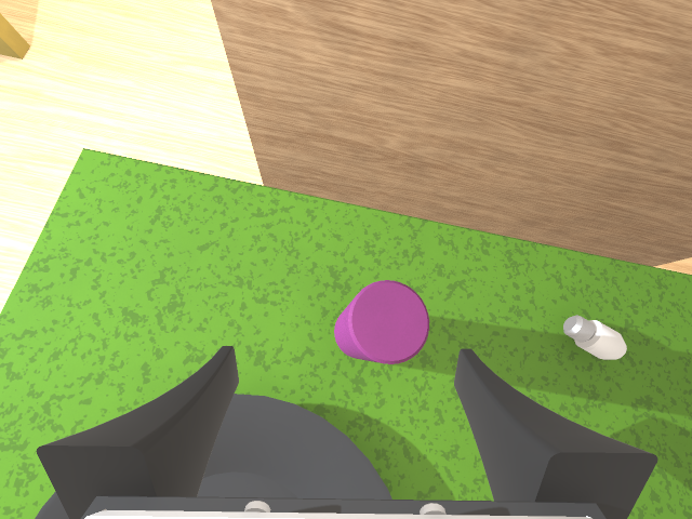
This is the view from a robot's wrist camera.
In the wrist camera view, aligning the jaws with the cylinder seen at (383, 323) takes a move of 0.015 m right and 0.006 m up.
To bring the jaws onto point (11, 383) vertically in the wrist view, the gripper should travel 0.055 m down.
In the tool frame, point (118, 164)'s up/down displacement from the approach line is 0.060 m up.
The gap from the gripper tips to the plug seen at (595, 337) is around 0.193 m.
